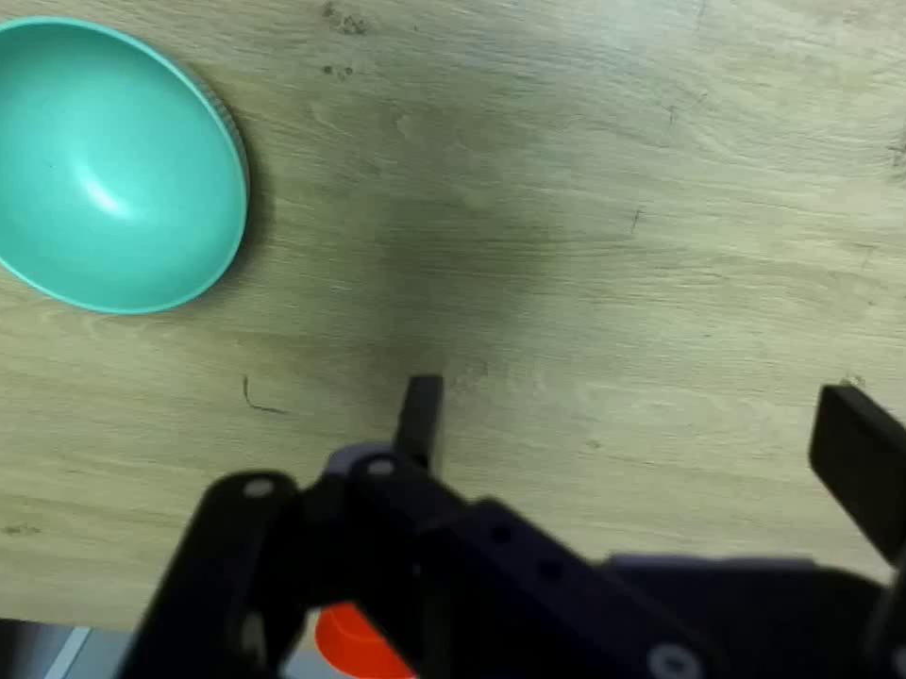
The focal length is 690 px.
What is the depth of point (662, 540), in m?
0.574
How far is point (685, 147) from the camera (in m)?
0.413
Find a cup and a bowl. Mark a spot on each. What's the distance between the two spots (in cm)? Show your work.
Cup: at (360, 644), depth ≈ 43.5 cm
Bowl: at (93, 170), depth ≈ 41.2 cm
Difference in the image plane ≈ 33.1 cm
Depth difference = 43.5 - 41.2 = 2.3 cm
Straight-line distance = √(difference in the image plane² + depth difference²) = √(33.1² + 2.3²) = 33.2 cm
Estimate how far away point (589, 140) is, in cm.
41.1
